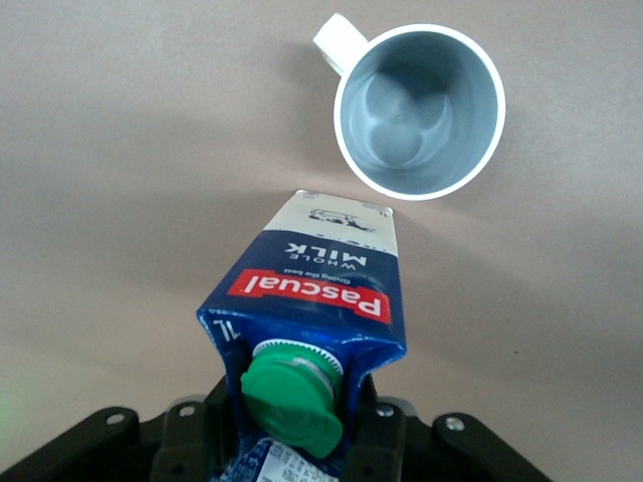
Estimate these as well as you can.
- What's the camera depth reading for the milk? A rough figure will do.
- That's 12 cm.
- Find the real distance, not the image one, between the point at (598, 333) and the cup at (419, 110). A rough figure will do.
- My estimate is 23 cm.
